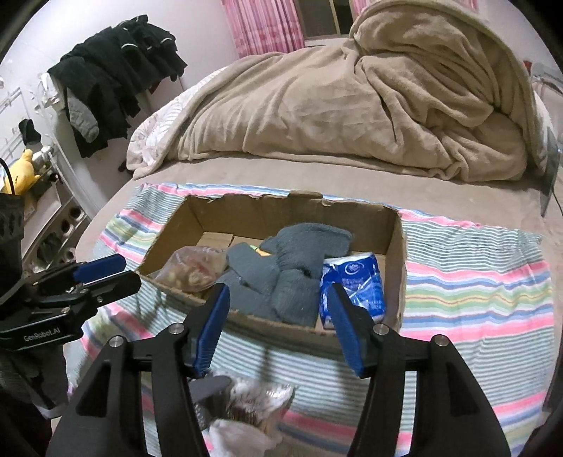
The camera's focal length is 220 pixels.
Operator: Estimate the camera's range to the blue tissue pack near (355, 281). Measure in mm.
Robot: Estimated at 182mm.
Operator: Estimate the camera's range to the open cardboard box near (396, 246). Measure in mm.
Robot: Estimated at 171mm.
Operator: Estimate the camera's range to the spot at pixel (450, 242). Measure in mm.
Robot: Estimated at 213mm.
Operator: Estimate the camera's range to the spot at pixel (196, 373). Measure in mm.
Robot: Estimated at 61mm.
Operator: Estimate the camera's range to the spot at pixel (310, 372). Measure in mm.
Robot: Estimated at 161mm.
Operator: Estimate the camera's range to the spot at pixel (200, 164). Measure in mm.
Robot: Estimated at 542mm.
